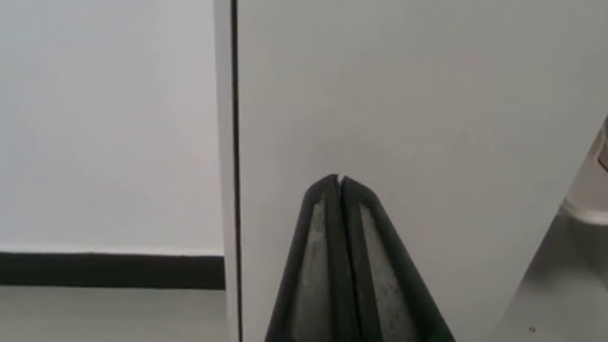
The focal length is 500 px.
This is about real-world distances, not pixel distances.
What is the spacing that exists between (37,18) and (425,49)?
1.200 ft

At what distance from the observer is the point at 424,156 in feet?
0.894

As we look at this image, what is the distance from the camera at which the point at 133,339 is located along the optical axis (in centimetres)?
56.9

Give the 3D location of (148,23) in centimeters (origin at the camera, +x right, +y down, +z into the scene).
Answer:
(-13.8, -13.0, 45.0)

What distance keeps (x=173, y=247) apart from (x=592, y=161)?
45.0 centimetres

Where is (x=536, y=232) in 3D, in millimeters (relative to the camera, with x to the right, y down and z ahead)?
(147, 39, 314)

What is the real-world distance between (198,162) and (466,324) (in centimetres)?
31.3

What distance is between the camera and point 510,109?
0.260m

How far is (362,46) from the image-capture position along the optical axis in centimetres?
23.3

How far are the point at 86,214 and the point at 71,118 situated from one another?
0.404 feet

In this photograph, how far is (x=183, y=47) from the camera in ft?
1.520

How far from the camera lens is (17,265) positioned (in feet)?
1.954

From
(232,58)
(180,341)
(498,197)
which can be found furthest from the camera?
(180,341)

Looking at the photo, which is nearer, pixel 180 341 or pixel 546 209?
pixel 546 209

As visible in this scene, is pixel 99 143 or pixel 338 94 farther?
pixel 99 143

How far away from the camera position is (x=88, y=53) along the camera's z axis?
18.24 inches

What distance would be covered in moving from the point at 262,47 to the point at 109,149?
13.67 inches

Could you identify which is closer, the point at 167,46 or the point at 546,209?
the point at 546,209

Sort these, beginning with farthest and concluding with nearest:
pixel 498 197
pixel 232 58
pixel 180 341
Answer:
pixel 180 341 → pixel 498 197 → pixel 232 58

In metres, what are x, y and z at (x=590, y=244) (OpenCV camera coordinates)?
(0.332, 0.085, 0.573)

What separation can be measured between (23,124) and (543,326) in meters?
0.567

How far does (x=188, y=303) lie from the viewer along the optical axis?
0.612m

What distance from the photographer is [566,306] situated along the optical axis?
0.519 meters
